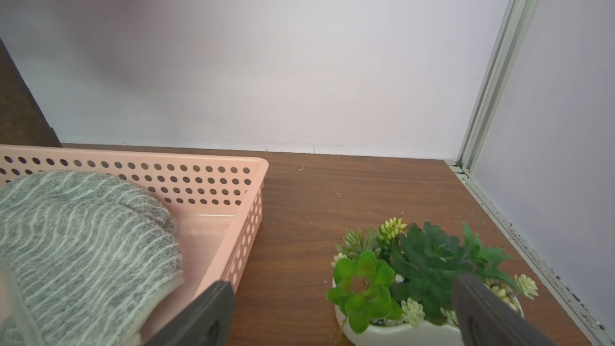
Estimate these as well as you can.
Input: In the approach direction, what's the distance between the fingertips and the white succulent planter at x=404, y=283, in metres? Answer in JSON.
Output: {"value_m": 0.059}
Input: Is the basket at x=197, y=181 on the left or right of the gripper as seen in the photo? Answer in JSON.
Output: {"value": "left"}
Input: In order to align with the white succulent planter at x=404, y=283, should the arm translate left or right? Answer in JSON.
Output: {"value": "right"}
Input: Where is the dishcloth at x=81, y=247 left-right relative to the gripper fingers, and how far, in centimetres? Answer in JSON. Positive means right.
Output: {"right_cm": -24.7}
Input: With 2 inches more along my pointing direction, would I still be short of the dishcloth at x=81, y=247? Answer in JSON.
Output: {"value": true}
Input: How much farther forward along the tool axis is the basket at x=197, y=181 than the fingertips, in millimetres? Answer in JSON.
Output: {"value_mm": 180}
